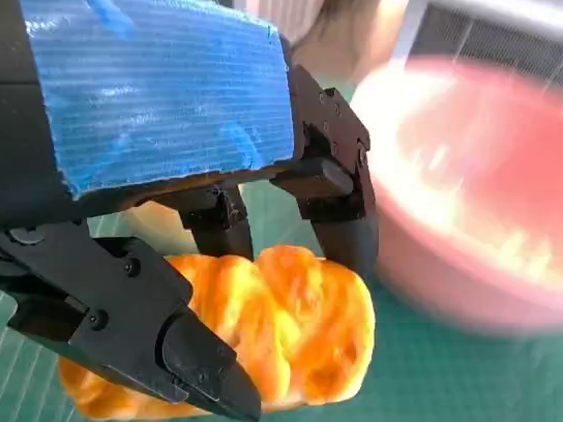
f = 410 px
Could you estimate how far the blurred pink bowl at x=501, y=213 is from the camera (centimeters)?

Maybe 31.2 cm.

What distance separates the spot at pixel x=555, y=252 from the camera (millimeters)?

It's about 267 mm away.

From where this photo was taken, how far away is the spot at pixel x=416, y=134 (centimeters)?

It's about 31.3 cm away.

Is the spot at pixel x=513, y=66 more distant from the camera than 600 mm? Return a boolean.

true

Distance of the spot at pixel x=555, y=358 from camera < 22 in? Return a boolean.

true

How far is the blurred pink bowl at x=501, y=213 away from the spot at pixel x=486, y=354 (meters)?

Best guess: 0.120 m.

